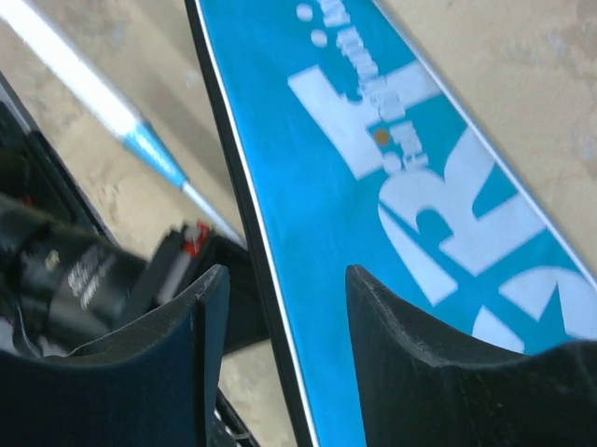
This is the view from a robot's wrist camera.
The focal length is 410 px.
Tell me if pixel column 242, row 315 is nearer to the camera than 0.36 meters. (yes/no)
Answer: Yes.
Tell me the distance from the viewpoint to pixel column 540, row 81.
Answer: ~0.281 meters.
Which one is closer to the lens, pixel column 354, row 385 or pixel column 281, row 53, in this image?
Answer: Pixel column 354, row 385.
